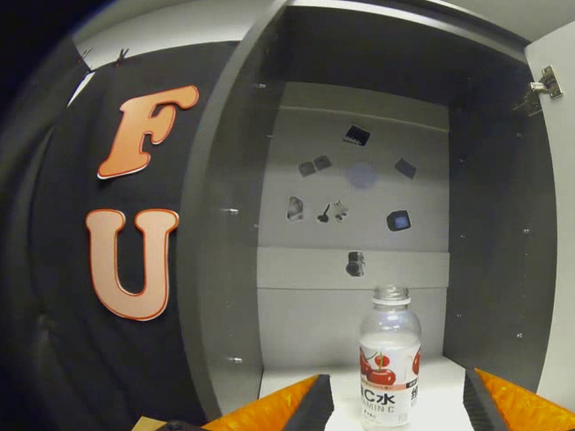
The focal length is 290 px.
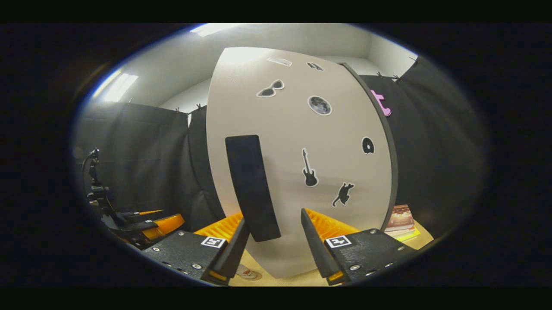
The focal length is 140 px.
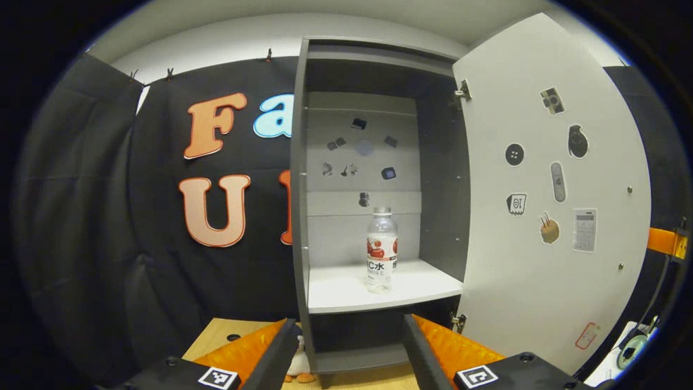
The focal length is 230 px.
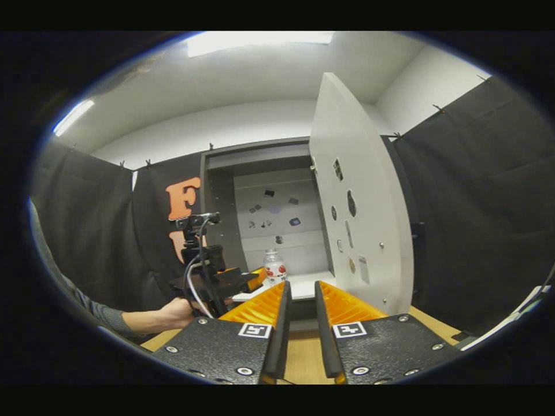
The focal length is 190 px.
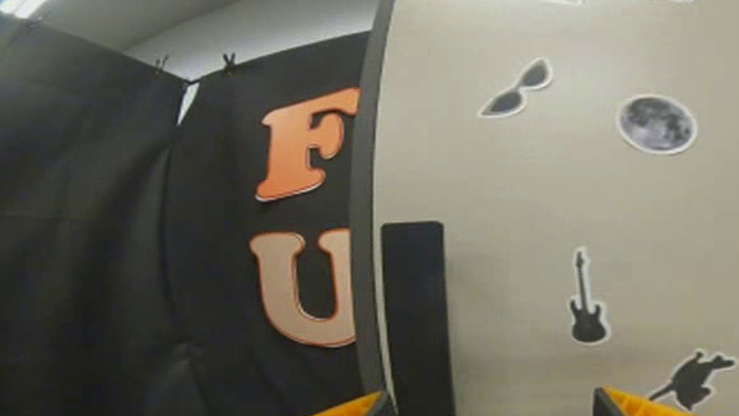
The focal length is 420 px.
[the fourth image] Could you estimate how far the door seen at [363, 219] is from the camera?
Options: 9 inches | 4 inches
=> 9 inches
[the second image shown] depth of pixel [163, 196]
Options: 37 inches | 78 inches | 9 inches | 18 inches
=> 37 inches
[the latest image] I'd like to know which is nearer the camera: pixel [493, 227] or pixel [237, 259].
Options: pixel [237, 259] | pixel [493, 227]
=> pixel [493, 227]
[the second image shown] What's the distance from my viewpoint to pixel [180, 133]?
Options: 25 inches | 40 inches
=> 40 inches
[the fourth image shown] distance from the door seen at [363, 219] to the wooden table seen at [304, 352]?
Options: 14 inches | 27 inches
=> 27 inches
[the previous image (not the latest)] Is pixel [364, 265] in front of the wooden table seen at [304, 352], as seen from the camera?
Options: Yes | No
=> Yes
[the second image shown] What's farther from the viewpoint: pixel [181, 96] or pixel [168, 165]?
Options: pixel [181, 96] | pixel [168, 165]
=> pixel [181, 96]
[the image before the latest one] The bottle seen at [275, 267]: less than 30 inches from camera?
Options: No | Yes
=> Yes
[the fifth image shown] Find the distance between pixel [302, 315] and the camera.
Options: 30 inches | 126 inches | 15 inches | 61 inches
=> 30 inches
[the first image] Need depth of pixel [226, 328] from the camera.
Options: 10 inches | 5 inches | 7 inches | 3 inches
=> 10 inches
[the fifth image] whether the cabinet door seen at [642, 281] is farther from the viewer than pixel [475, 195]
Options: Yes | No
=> No
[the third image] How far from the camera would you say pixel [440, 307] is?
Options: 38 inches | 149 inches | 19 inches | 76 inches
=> 19 inches
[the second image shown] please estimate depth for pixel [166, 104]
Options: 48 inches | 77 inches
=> 48 inches
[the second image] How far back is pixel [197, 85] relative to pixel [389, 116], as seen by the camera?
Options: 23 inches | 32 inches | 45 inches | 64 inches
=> 23 inches
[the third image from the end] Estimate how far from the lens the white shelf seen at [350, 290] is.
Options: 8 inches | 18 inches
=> 18 inches
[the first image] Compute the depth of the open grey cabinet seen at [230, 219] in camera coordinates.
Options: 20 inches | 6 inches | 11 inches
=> 11 inches
